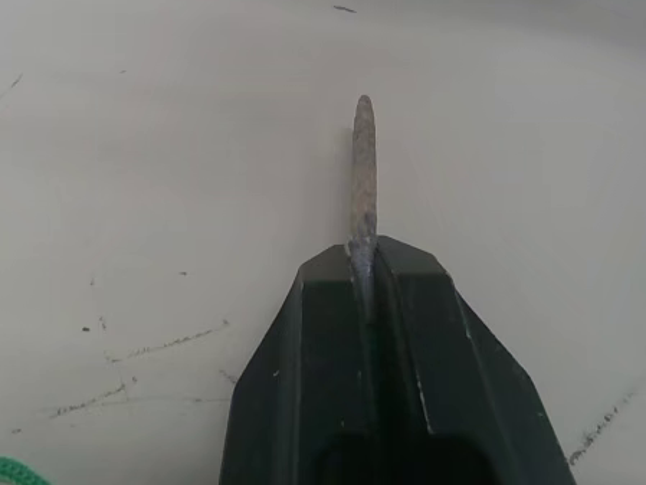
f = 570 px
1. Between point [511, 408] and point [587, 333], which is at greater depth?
point [587, 333]
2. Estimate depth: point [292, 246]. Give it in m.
0.11 m
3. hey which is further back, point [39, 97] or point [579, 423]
point [39, 97]
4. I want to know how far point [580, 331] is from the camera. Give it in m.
0.10 m
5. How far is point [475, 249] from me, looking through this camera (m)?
0.11 m
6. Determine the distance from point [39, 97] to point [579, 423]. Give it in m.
0.13 m
